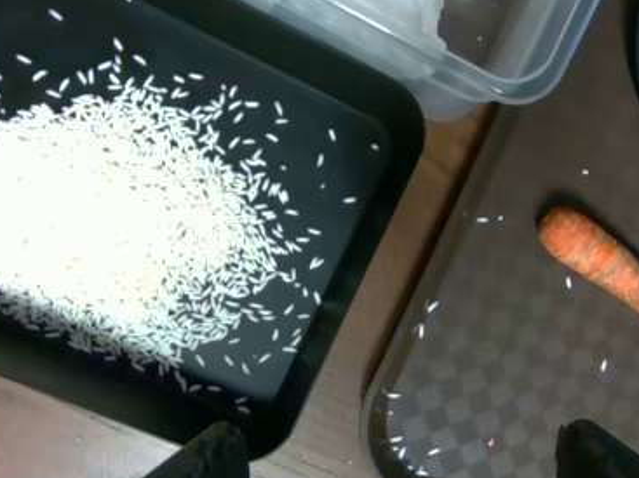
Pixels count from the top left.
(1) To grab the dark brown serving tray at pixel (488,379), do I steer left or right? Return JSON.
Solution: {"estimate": "right"}
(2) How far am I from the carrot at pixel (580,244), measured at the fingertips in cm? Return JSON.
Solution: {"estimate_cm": 22.8}
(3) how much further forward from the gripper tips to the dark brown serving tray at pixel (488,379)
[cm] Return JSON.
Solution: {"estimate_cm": 17.6}
